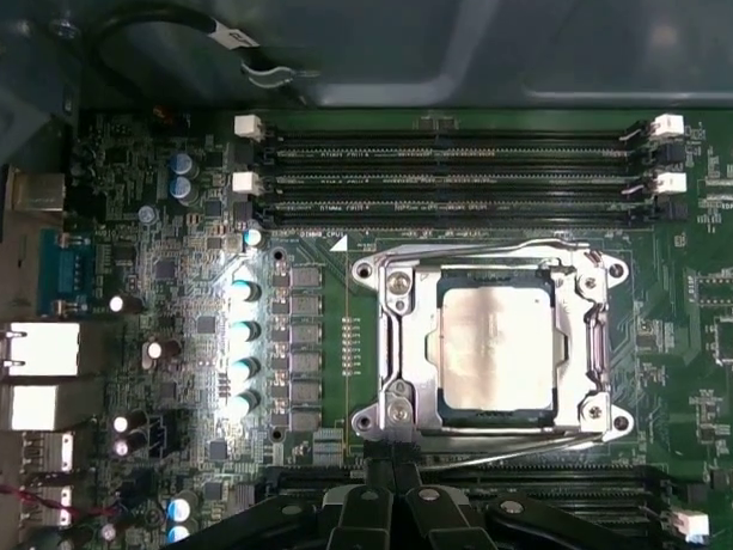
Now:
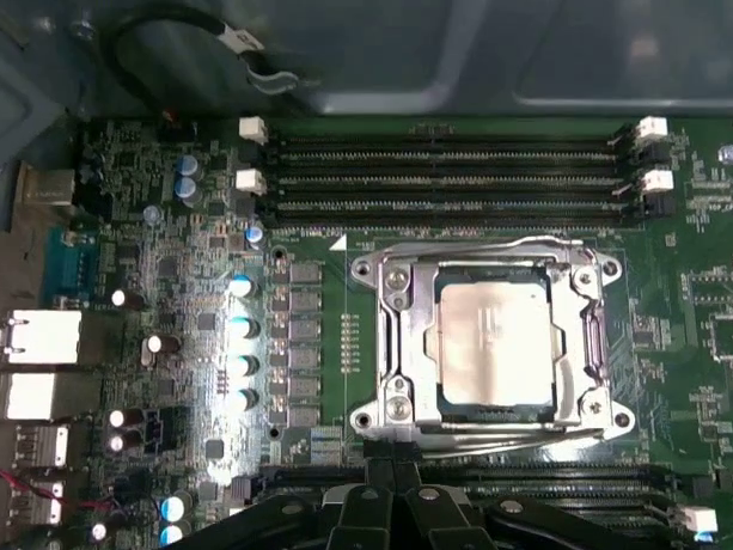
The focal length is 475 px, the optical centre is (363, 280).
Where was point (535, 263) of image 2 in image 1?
[539, 266]
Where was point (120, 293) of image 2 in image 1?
[117, 299]
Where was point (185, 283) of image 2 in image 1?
[184, 286]
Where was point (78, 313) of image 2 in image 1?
[76, 325]
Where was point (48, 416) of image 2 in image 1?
[52, 427]
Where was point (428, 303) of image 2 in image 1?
[430, 307]
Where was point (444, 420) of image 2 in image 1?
[444, 424]
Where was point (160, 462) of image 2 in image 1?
[166, 463]
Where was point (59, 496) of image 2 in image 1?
[67, 504]
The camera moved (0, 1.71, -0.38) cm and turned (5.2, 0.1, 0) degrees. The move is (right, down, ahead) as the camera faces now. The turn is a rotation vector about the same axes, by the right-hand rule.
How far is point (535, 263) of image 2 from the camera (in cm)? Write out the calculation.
Same point in image 1: (539, 266)
Lens distortion: small
With the camera's turn undone = (539, 266) rotated by (-5.2, -0.1, 0) degrees = (538, 309)
Disparity in y = 309 - 263 = 46 px
Pixels from centre = 309 - 280 = 29 px
Depth = (focal length * move down - pixels from centre * move ahead) / disparity = (475 * 1.71 - 29 * (-0.38)) / 46 = (812.25 - (-11.02)) / 46 = 823.27 / 46 = 17.9 cm
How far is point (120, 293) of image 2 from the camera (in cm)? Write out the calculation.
Same point in image 1: (117, 299)
Lens distortion: small
With the camera's turn undone = (117, 299) rotated by (-5.2, -0.1, 0) degrees = (114, 342)
Disparity in y = 342 - 293 = 49 px
Pixels from centre = 342 - 280 = 62 px
Depth = (focal length * move down - pixels from centre * move ahead) / disparity = (475 * 1.71 - 62 * (-0.38)) / 49 = (812.25 - (-23.56)) / 49 = 835.81 / 49 = 17.1 cm
